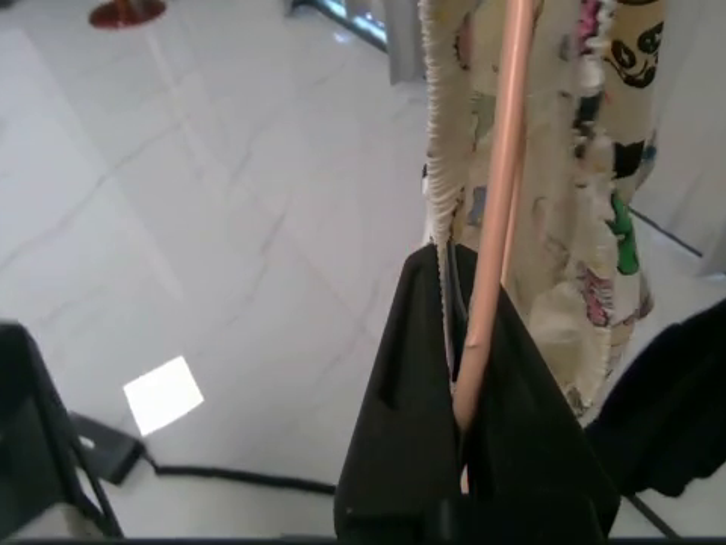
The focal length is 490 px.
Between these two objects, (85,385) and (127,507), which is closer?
(127,507)

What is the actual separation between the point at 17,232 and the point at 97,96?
0.84 metres

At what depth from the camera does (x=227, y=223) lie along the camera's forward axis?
164.2 centimetres

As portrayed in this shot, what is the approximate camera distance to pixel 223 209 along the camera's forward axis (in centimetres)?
168.8

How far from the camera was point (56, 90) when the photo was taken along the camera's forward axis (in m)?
2.32

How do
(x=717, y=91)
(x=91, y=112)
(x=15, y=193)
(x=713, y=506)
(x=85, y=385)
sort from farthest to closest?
(x=91, y=112) → (x=15, y=193) → (x=85, y=385) → (x=717, y=91) → (x=713, y=506)

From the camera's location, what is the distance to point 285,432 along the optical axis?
3.822ft

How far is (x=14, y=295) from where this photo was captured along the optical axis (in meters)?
1.53

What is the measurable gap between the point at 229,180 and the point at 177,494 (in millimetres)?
1062

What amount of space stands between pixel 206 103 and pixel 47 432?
195.5 cm

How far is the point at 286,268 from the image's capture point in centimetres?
149.2

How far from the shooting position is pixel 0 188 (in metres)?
1.88

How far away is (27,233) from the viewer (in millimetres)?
1704

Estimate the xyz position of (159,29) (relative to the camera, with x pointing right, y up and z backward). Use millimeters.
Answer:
(-1062, 1277, -2641)

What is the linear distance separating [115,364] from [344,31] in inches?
74.33

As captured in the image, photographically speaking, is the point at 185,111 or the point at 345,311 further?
the point at 185,111

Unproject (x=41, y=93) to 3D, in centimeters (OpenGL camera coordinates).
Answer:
(-144.7, 81.1, -231.0)

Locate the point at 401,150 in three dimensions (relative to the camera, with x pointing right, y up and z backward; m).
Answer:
(0.145, 0.449, -1.798)

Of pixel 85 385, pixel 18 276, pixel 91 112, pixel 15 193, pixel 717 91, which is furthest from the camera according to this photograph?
pixel 91 112

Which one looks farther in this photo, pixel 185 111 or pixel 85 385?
pixel 185 111

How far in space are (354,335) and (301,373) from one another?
169 mm

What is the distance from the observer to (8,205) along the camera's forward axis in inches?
71.46

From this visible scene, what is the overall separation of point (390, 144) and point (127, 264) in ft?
3.22
